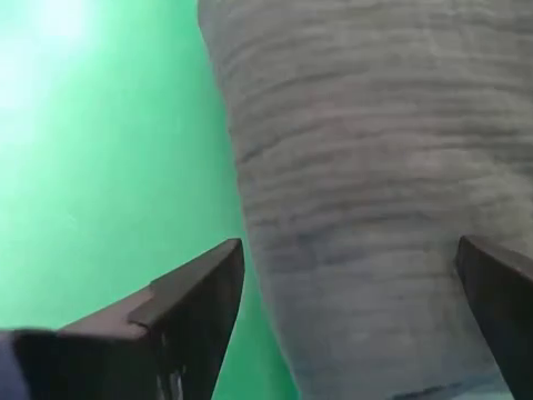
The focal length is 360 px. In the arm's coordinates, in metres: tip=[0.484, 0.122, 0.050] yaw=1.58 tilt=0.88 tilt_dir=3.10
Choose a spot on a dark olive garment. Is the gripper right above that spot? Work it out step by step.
Dark olive garment: at (405, 200)
Where the gripper would land: (349, 259)
Error right in the picture ≈ 0.016 m
Error up in the picture ≈ 0.016 m
Picture right, in the arm's axes = (cos(yaw), sin(yaw)) = (cos(1.58), sin(1.58)) = (-0.009, 1.000)
Picture up, in the arm's axes = (-sin(yaw), cos(yaw)) = (-1.000, -0.009)
Move = error right × picture right + error up × picture up = 0.016 × (-0.009, 1.000) + 0.016 × (-1.000, -0.009) = (-0.016, 0.016) m
Target = tip + move = (0.484, 0.122) + (-0.016, 0.016) = (0.468, 0.138) m
Length of the move = √((-0.016)² + 0.016²) = 0.023 m
Lined up (within 0.02 m)? 0.023 ≥ 0.02, so no
